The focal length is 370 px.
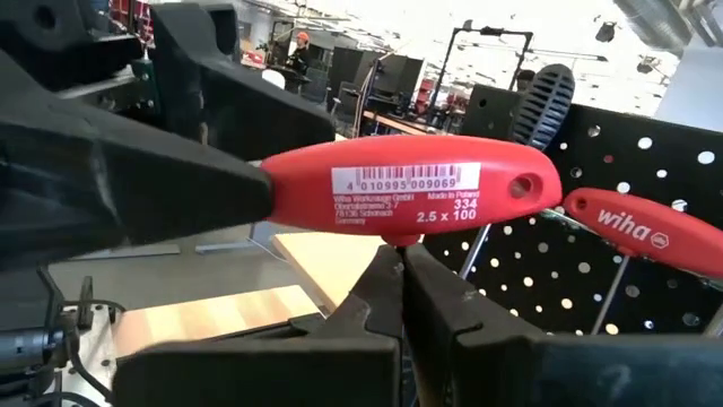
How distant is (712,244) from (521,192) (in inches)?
4.79

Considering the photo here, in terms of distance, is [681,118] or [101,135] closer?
[101,135]

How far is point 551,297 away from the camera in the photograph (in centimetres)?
22.6

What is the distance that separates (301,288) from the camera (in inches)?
28.81

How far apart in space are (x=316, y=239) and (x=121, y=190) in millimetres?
892

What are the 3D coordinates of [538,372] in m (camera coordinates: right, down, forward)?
(0.018, 0.018, 0.038)

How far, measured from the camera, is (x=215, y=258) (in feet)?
6.913

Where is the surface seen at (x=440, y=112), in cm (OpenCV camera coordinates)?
(88.1, -98.1, 402.6)

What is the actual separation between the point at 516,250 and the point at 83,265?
83.29 inches

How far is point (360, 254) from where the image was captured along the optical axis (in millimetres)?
940

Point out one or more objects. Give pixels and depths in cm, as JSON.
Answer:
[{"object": "red Wiha handle", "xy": [644, 231], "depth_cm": 16.9}, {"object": "red T-handle hex key", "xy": [418, 193], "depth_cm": 8.6}]

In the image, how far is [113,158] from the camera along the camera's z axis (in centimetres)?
7.8

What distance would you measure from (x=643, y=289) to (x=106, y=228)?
0.239m

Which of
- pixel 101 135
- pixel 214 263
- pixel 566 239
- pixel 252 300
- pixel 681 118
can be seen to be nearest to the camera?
pixel 101 135

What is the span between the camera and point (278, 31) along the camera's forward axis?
4.968 metres

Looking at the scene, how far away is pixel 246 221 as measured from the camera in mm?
88

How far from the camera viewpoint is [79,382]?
16.01 inches

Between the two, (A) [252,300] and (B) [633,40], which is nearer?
(A) [252,300]
